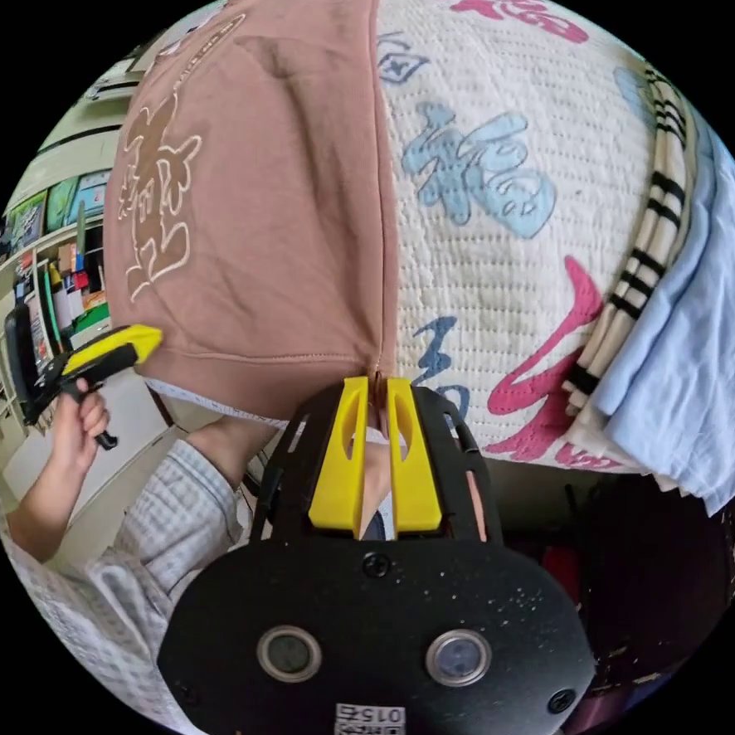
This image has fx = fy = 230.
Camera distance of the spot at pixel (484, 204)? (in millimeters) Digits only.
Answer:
121
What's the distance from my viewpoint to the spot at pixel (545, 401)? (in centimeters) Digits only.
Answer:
16.5
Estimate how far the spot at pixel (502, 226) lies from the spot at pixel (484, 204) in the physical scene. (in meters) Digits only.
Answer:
0.019
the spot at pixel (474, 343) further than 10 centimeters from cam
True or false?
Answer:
True
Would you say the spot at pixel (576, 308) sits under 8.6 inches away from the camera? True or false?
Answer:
True
